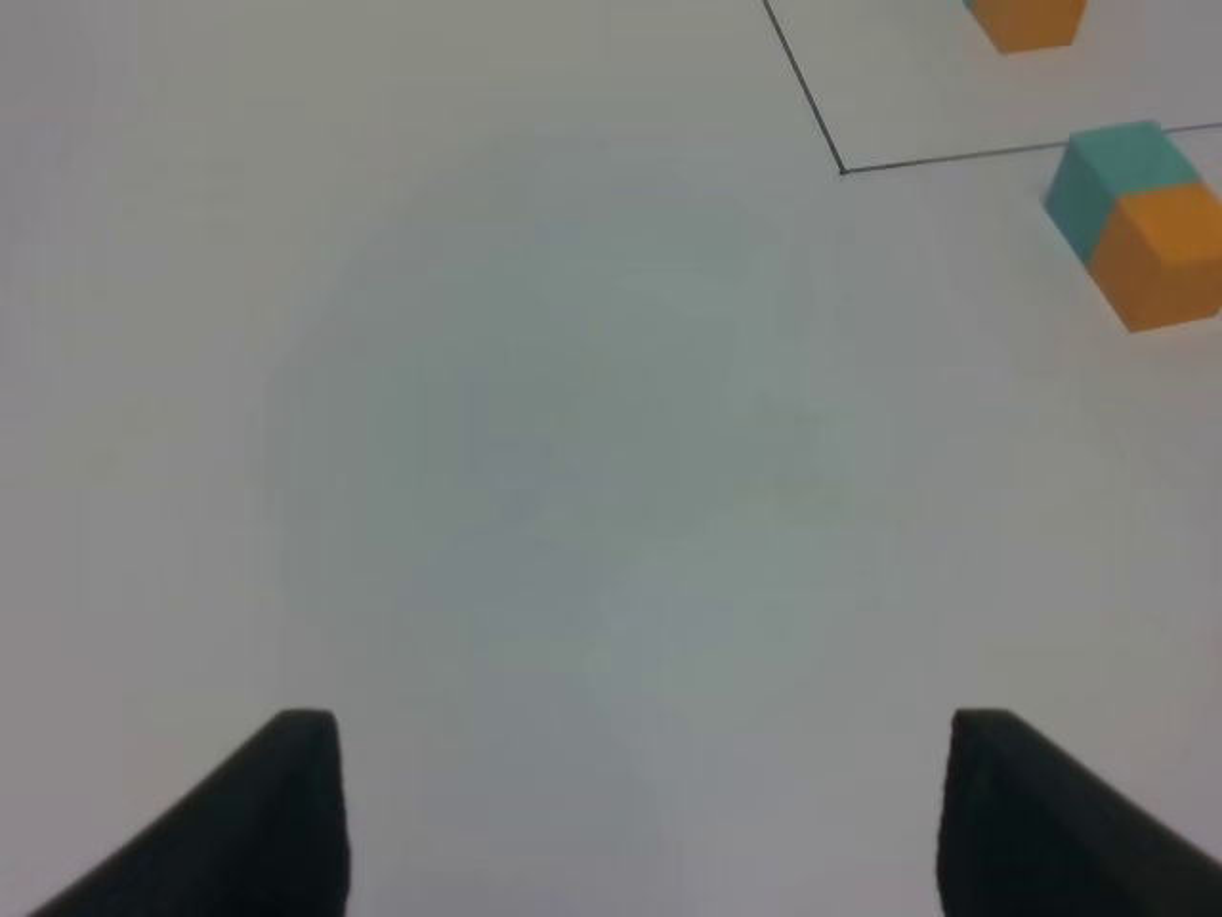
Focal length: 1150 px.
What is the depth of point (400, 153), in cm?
54.1
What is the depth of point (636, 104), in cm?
56.7
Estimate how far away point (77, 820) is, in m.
0.344
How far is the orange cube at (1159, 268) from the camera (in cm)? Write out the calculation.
Actual span ~ 5.4 cm
Edge pixels: (1148, 191), (1168, 324)
Span in pixels = sqrt((1168 - 1148)**2 + (324 - 191)**2) = 134 px
Depth = focal length * actual span / span in pixels = 1150 * 5.4 / 134 = 46.3 cm
